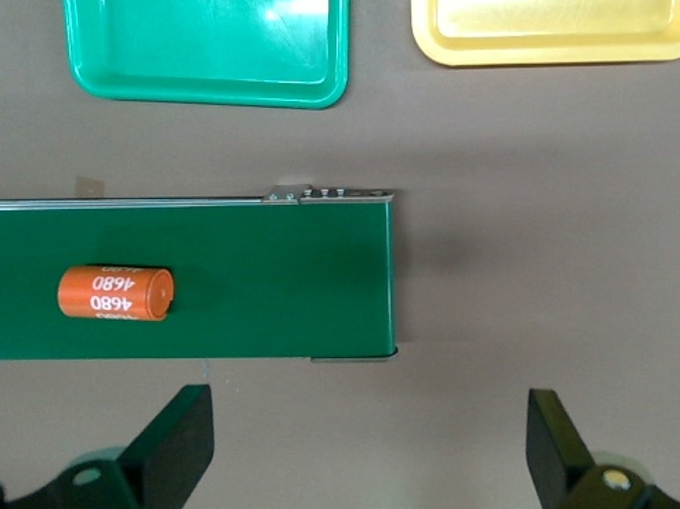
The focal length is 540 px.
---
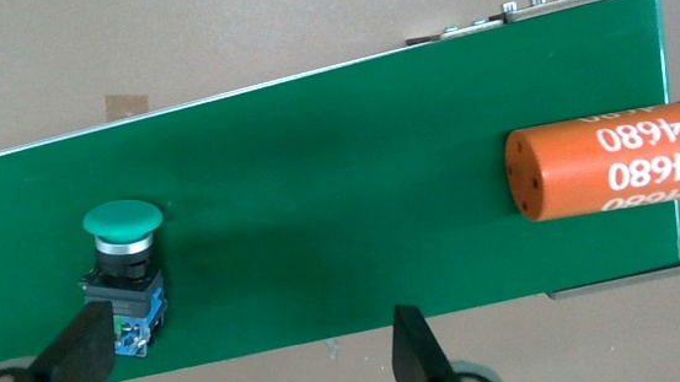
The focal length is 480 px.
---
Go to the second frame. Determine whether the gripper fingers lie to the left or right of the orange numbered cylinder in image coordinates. left
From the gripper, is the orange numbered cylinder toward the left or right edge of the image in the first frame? left
